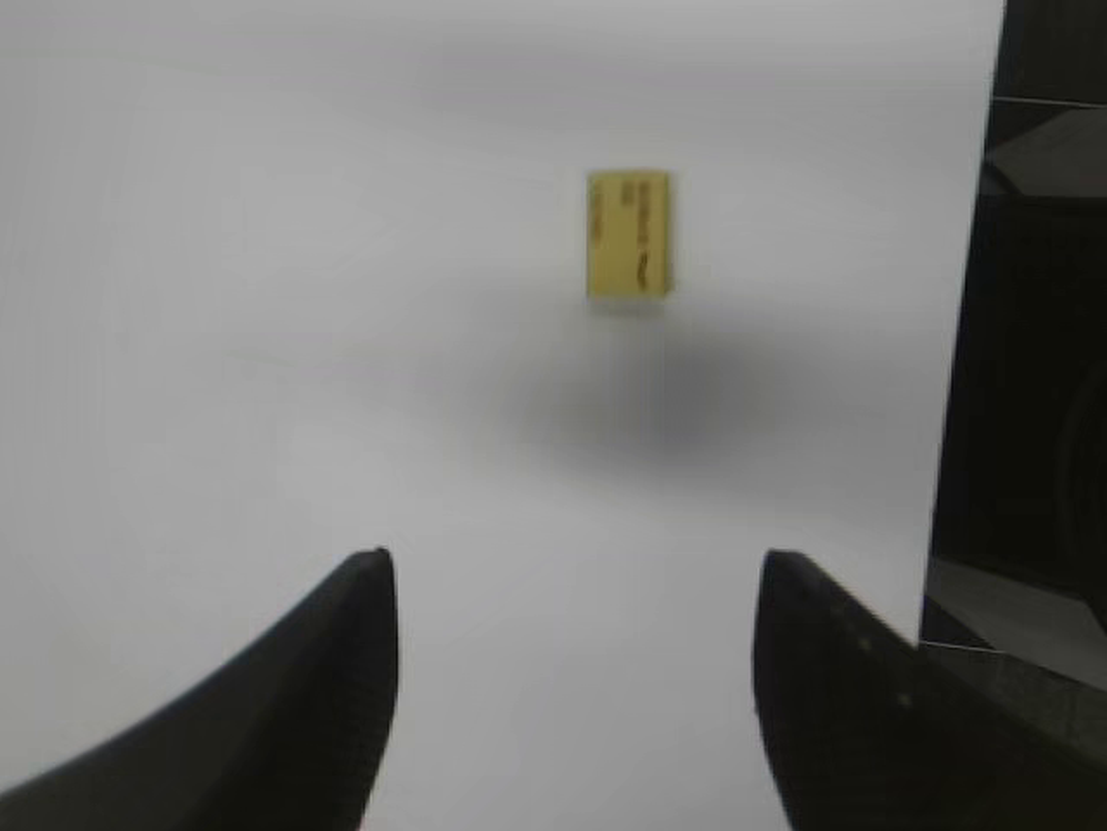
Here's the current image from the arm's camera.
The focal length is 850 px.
Give me the width of the yellow eraser at (628, 199), please. Round it.
Answer:
0.02 meters
From this vantage point, how far off is the yellow eraser at (628, 199)? Round it.
Answer:
0.22 meters
Along its longest axis, how long is the yellow eraser at (628, 199)? Round it.
Answer:
0.03 meters
